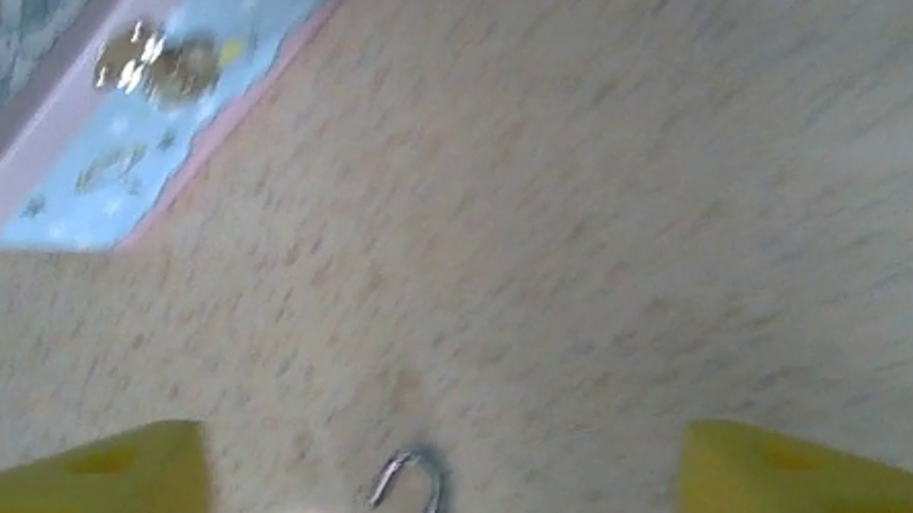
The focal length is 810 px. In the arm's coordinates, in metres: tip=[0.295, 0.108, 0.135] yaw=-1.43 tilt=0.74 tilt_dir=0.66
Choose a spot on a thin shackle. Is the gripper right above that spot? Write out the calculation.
Thin shackle: at (435, 495)
Spot straight below the gripper: (647, 369)
Offset right in the picture ≈ -0.061 m
Offset up in the picture ≈ -0.037 m
Picture right, in the arm's axes = (cos(yaw), sin(yaw)) = (cos(-1.43), sin(-1.43)) = (0.140, -0.990)
Picture up, in the arm's axes = (-sin(yaw), cos(yaw)) = (0.990, 0.140)
Move = offset right × picture right + offset up × picture up = -0.061 × (0.140, -0.990) + (-0.037) × (0.990, 0.140) = (-0.045, 0.055) m
Goal = tip + move = (0.295, 0.108) + (-0.045, 0.055) = (0.250, 0.163) m
Length of the move = √((-0.045)² + 0.055²) = 0.071 m
Lined up (within 0.02 m)? 0.071 ≥ 0.02, so no
